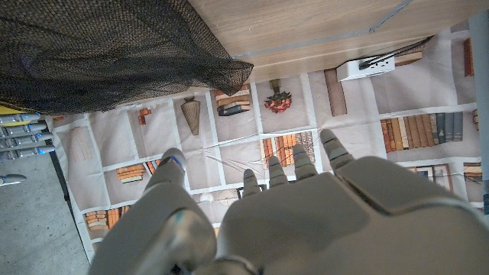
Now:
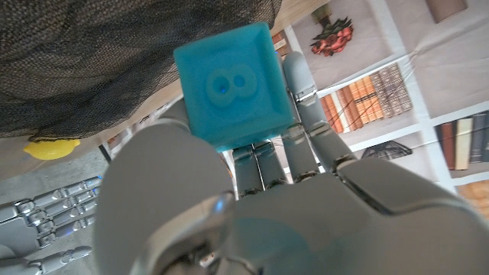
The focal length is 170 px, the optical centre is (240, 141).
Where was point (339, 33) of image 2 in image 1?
[283, 101]
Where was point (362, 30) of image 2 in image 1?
[296, 104]
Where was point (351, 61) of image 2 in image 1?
[287, 121]
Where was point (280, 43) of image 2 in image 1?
[245, 92]
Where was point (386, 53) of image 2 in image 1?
[306, 123]
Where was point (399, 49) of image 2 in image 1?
[313, 123]
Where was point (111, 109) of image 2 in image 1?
[95, 100]
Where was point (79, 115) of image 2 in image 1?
[63, 97]
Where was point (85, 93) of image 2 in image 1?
[82, 84]
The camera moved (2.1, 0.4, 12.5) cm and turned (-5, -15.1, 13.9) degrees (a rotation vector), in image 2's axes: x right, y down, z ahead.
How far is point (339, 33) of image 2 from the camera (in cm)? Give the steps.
Match in image 1: (283, 101)
Lens distortion: small, but non-square pixels can throw off triangulation
Estimated depth ≈ 41.0 cm
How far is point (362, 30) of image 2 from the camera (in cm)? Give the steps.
Match in image 1: (296, 104)
Lens distortion: small, but non-square pixels can throw off triangulation
Estimated depth ≈ 39.4 cm
